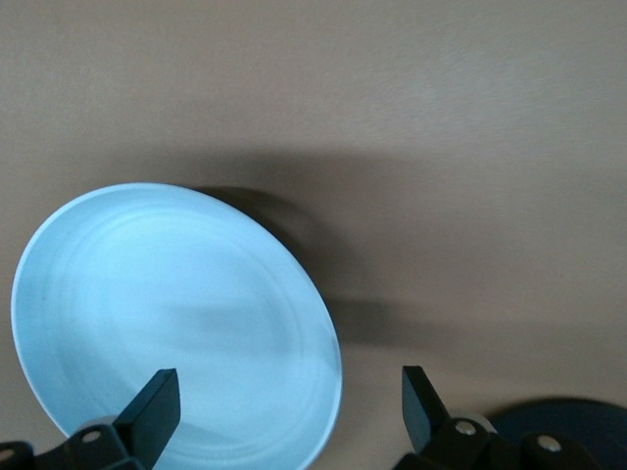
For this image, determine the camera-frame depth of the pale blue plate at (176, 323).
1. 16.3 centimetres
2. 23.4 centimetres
2
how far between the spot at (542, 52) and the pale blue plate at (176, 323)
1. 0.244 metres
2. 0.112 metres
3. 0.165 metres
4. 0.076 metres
1
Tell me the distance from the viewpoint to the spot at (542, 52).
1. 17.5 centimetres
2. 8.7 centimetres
1
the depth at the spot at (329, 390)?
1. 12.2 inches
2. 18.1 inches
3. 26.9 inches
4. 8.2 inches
4
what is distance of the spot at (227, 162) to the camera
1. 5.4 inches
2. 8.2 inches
2
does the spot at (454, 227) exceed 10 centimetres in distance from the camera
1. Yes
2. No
1
